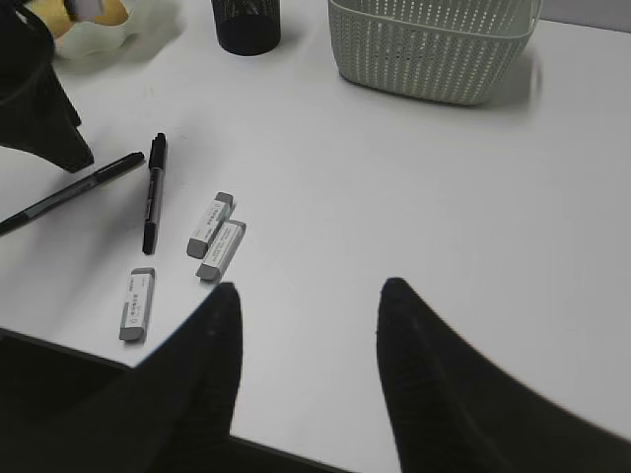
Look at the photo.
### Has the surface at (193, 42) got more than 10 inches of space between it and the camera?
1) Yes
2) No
1

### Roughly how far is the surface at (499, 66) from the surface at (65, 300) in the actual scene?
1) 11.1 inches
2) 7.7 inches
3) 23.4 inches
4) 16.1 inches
4

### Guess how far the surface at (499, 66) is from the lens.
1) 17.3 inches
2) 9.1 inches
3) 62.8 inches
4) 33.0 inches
1

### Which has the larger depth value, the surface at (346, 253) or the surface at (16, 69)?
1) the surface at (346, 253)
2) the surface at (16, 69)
1

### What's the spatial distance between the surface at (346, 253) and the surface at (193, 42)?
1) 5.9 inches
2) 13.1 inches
2

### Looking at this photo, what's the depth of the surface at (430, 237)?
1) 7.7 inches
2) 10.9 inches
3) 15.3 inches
3

